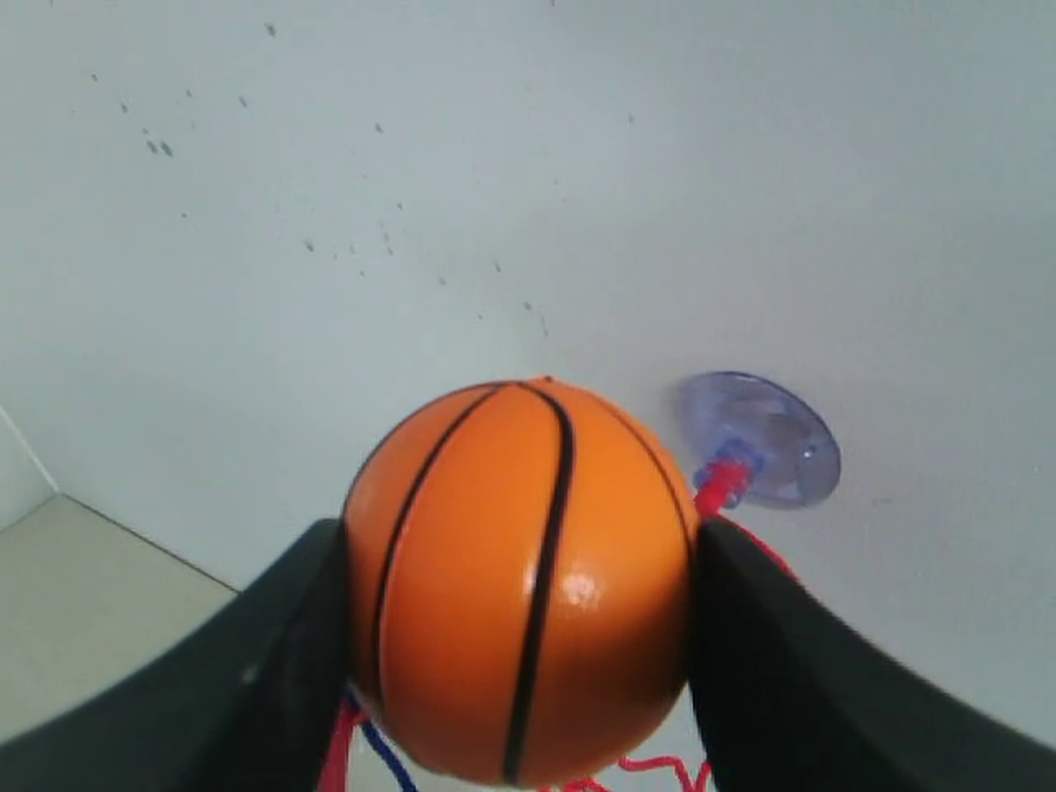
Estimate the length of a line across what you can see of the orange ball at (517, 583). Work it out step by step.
True size ≈ 4.4 cm
Edge pixels: (351, 592), (688, 574)
Size in the image = √((688 - 351)² + (592 - 574)²) = 337 px
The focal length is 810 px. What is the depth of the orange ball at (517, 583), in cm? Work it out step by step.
Depth = focal length · true size / size in the image = 810 · 4.4 / 337 = 10.6 cm
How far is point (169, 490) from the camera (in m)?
0.53
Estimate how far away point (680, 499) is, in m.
0.11
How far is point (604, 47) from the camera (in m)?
0.16
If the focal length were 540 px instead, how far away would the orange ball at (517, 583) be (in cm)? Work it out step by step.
Depth = focal length · true size / size in the image = 540 · 4.4 / 337 = 7.1 cm
